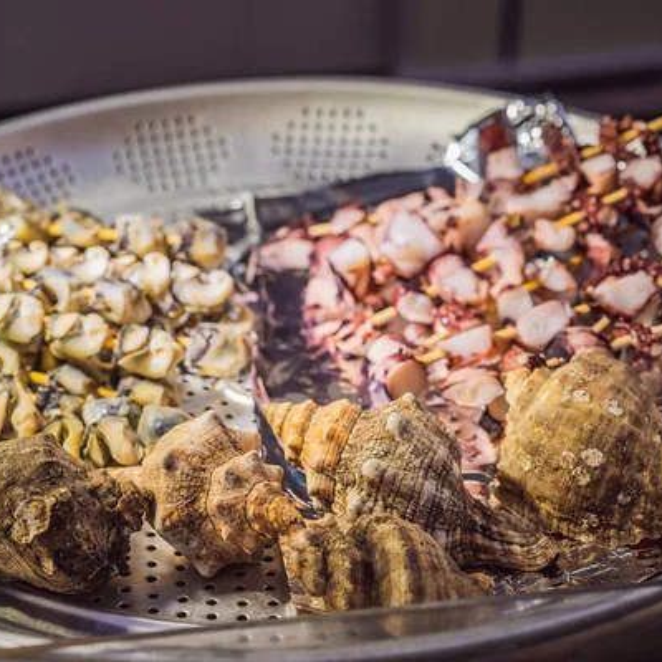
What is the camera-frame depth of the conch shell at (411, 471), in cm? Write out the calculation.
Edges: (275, 436), (555, 546)
Physical size parallel to the image plane ~ 11.5 cm
Size in pixels = sqrt((555 - 275)**2 + (546 - 436)**2) = 301 px
Focal length ~ 1210 px
Distance = focal length * physical size / size in pixels = 1210 * 11.5 / 301 = 46.2 cm
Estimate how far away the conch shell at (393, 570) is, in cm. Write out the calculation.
Edges: (291, 598), (475, 580)
Physical size parallel to the image plane ~ 6.5 cm
Size in pixels = sqrt((475 - 291)**2 + (598 - 580)**2) = 185 px
Distance = focal length * physical size / size in pixels = 1210 * 6.5 / 185 = 42.5 cm
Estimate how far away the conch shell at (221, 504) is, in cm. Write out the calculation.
Edges: (169, 430), (259, 559)
Physical size parallel to the image plane ~ 6.1 cm
Size in pixels = sqrt((259 - 169)**2 + (559 - 430)**2) = 157 px
Distance = focal length * physical size / size in pixels = 1210 * 6.1 / 157 = 47.0 cm
